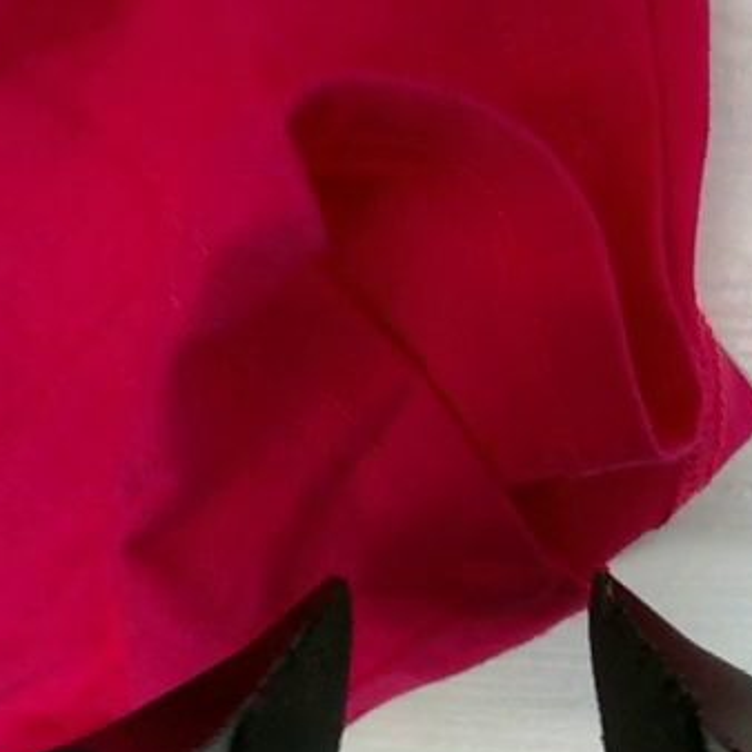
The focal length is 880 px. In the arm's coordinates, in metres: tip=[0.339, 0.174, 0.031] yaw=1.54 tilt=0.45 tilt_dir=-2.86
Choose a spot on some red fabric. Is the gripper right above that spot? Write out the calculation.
Red fabric: at (208, 270)
Where the gripper would land: (483, 541)
Offset right in the image: about -0.047 m
Offset up in the image: about 0.049 m
Image right, in the arm's axes = (cos(yaw), sin(yaw)) = (cos(1.54), sin(1.54)) = (0.031, 1.000)
Image up, in the arm's axes = (-sin(yaw), cos(yaw)) = (-1.000, 0.031)
Move = offset right * image right + offset up * image up = -0.047 * (0.031, 1.000) + 0.049 * (-1.000, 0.031) = (-0.050, -0.045) m
Target = tip + move = (0.339, 0.174) + (-0.050, -0.045) = (0.289, 0.129) m
Length of the move = sqrt((-0.050)^2 + (-0.045)^2) = 0.067 m
Lined up (within 0.02 m)? 0.067 >= 0.02, so no
